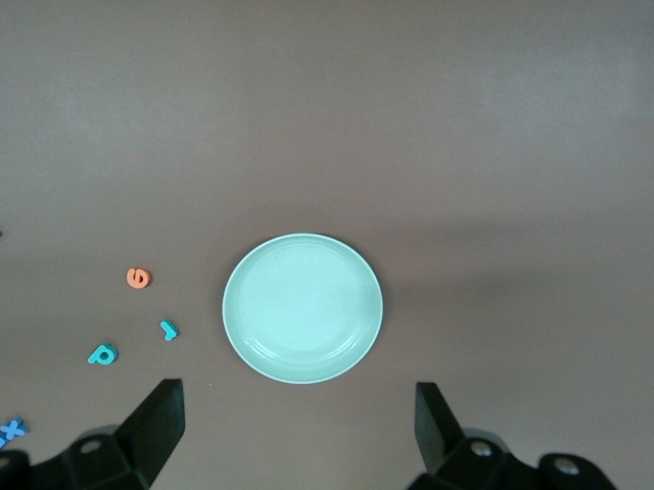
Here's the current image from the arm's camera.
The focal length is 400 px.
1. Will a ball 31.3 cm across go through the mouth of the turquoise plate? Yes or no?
no
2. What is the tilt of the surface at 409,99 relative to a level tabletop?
0°
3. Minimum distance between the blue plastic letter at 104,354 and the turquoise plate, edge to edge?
15.0 cm
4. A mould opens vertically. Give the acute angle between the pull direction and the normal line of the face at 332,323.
1°
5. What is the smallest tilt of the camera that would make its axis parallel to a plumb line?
13°
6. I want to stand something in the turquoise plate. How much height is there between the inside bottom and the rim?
2.1 cm
